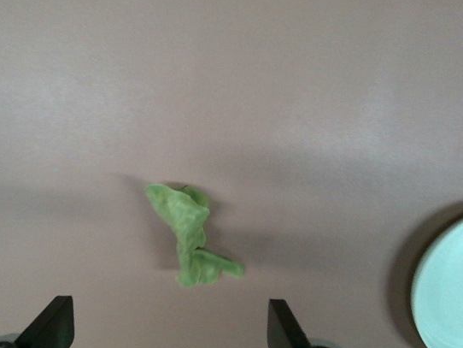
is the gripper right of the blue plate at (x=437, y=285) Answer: No.
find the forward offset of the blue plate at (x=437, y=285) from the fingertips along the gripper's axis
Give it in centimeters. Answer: 19.8 centimeters.
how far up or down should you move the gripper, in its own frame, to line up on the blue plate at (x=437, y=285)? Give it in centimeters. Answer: 6.1 centimeters down.
